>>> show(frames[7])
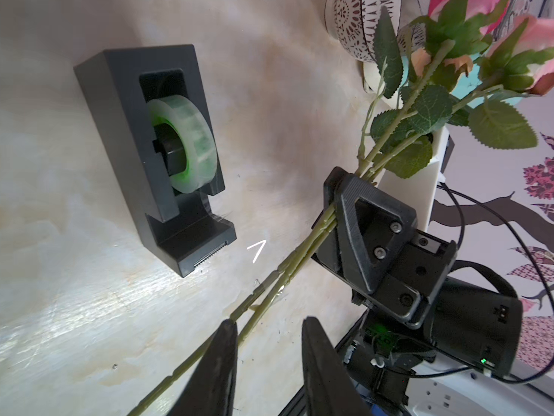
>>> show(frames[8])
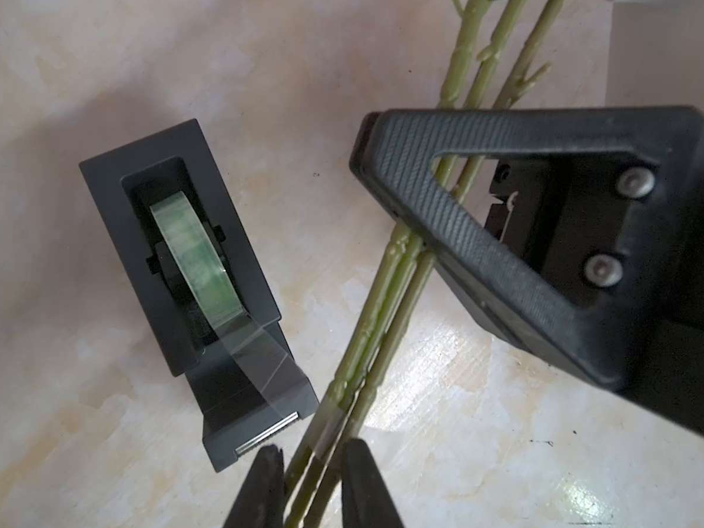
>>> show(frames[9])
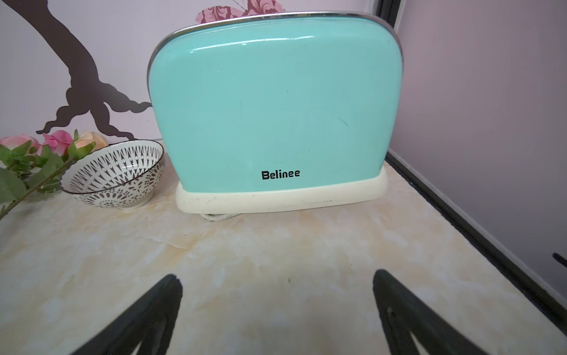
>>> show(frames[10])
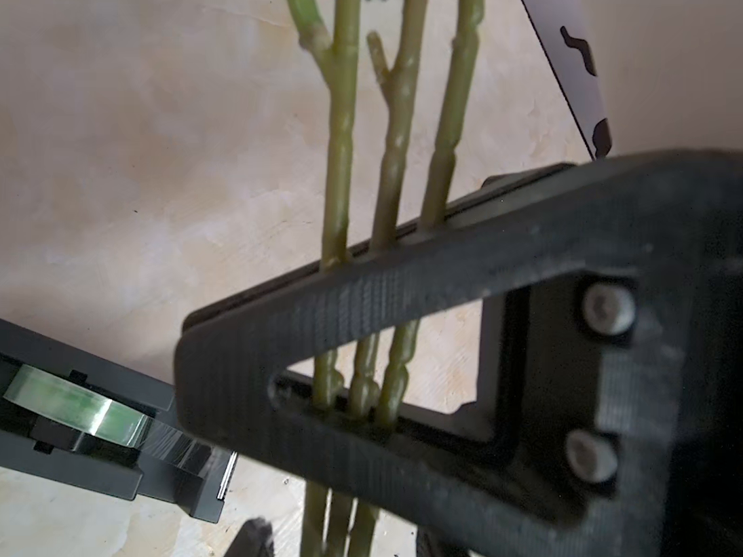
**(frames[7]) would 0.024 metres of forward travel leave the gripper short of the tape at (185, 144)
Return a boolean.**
True

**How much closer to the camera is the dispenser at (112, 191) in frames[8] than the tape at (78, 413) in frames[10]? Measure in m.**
0.022 metres.

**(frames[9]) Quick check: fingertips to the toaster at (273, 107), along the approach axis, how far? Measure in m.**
Roughly 0.125 metres.

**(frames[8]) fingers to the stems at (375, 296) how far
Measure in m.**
Roughly 0.042 metres.

